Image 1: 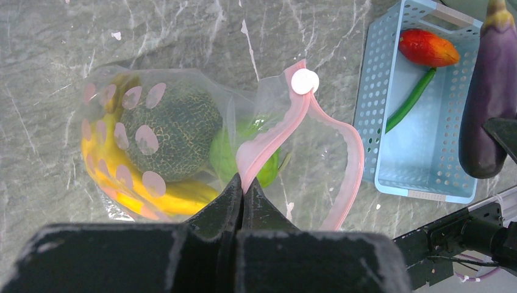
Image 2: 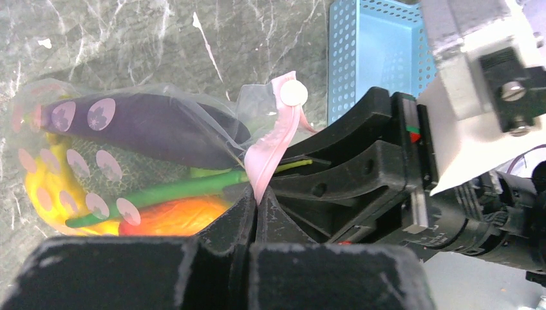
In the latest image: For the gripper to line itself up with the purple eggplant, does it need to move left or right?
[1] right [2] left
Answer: [2]
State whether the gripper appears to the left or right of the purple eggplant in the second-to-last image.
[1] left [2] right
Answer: [1]
